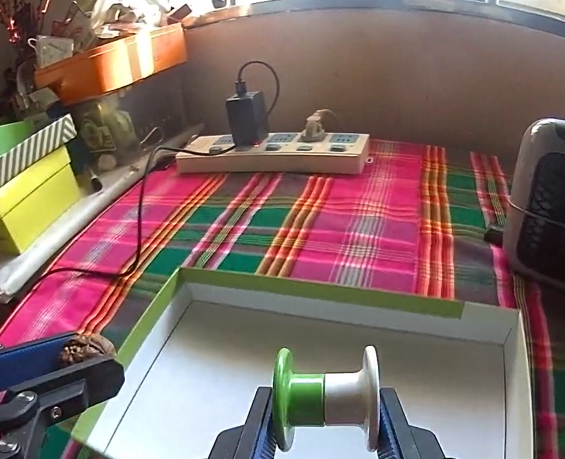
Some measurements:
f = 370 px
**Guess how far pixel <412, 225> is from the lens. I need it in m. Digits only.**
0.330

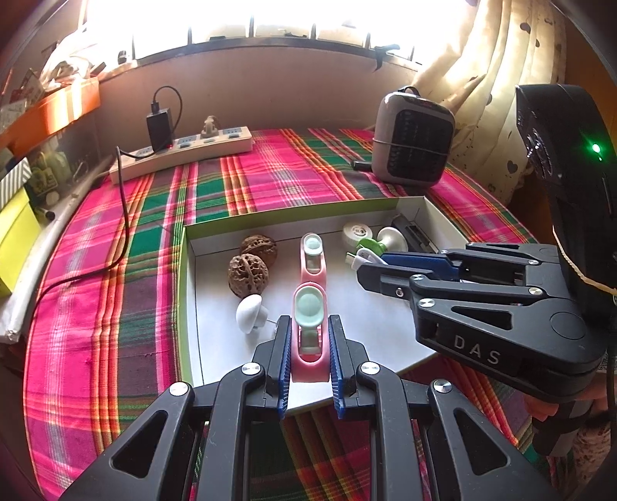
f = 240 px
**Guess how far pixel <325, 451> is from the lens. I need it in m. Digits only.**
0.105

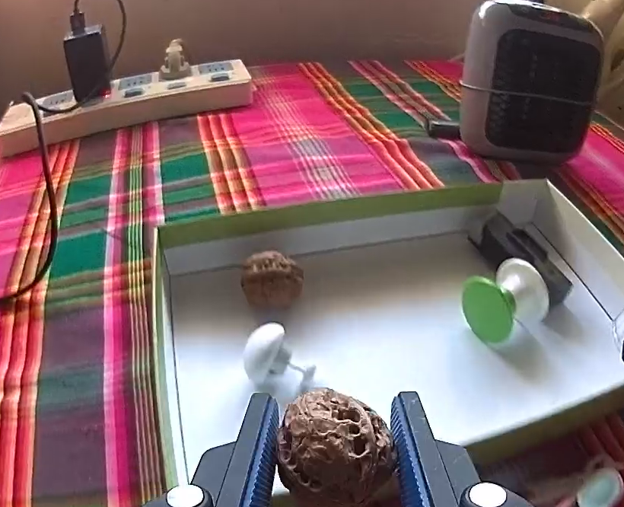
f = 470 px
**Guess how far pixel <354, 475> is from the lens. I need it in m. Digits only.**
0.094

